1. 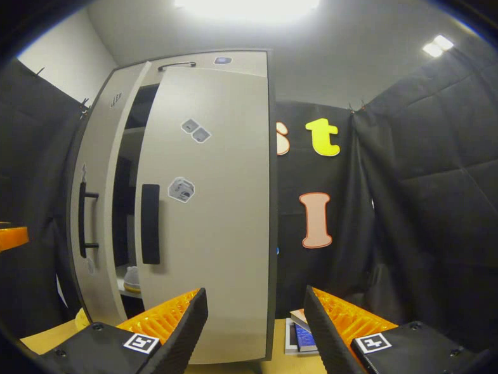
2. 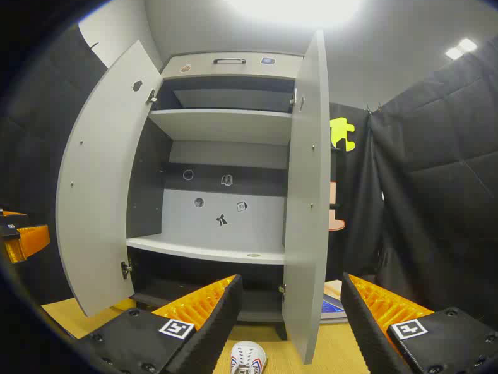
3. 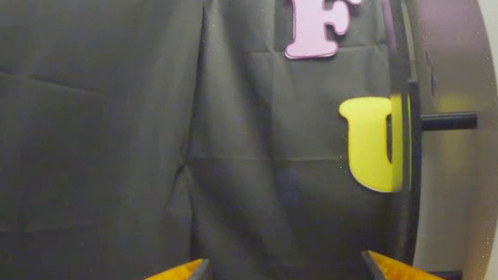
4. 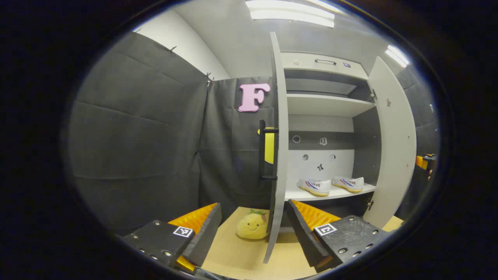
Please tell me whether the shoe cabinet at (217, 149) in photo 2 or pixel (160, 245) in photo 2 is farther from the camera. The shoe cabinet at (217, 149) in photo 2.
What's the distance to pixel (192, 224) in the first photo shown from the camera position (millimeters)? Approximately 311 millimetres.
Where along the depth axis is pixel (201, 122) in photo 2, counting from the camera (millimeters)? Approximately 638 millimetres.
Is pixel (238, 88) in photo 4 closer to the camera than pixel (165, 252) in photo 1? No.
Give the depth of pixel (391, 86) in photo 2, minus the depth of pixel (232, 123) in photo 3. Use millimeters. 773 millimetres.
